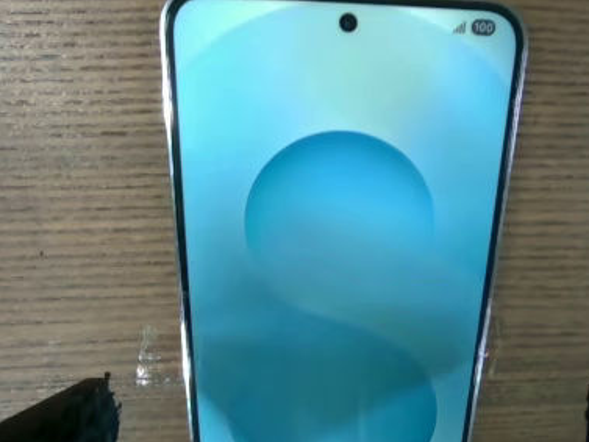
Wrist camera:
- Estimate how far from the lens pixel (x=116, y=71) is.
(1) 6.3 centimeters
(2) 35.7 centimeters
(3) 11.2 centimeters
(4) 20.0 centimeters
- (3) 11.2 centimeters
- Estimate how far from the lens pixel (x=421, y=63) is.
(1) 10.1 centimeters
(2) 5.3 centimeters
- (1) 10.1 centimeters
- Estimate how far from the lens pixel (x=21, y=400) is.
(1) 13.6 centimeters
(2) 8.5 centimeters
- (1) 13.6 centimeters
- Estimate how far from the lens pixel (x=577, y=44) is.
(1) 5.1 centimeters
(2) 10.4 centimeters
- (2) 10.4 centimeters
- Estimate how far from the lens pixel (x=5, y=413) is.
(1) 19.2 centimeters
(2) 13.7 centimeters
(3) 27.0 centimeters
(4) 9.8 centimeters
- (2) 13.7 centimeters
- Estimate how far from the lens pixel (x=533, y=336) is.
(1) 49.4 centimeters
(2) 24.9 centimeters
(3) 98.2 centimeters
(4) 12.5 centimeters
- (4) 12.5 centimeters
